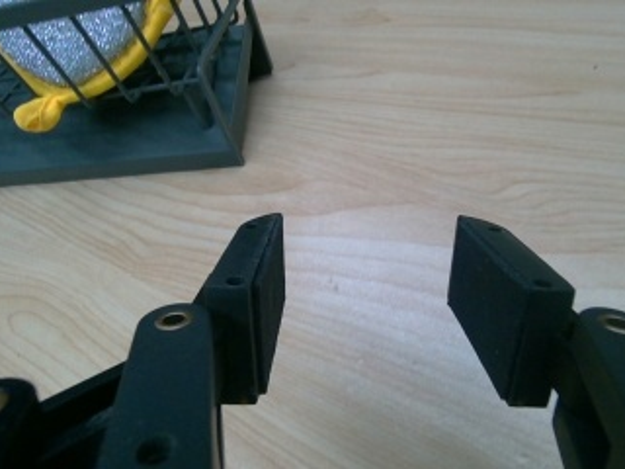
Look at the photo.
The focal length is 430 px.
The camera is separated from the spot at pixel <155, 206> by 24.7cm.
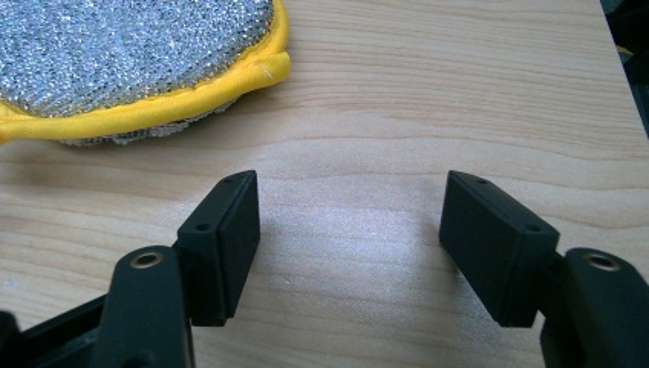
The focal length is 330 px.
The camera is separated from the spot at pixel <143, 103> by 10.5cm.
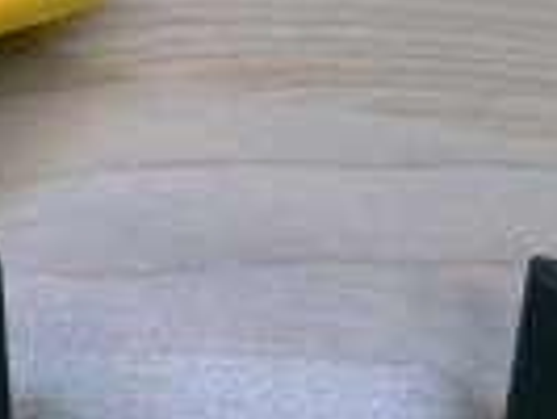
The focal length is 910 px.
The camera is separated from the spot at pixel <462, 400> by 11.3cm.
